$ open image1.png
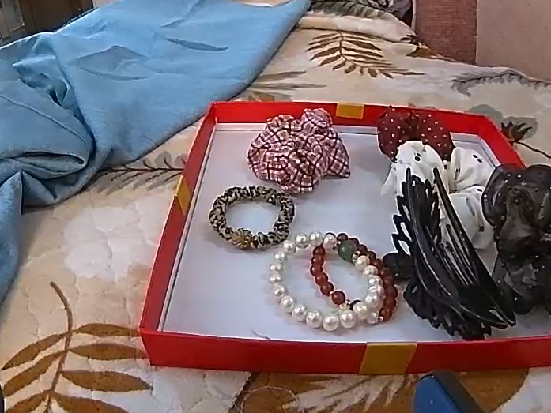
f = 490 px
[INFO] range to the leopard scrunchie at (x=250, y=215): 331mm.
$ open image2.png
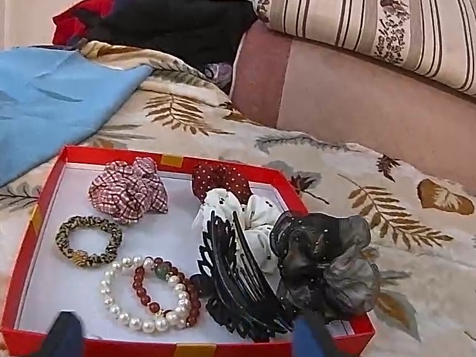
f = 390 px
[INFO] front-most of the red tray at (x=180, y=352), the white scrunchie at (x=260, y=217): The red tray.
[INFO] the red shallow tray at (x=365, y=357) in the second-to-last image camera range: 220mm.
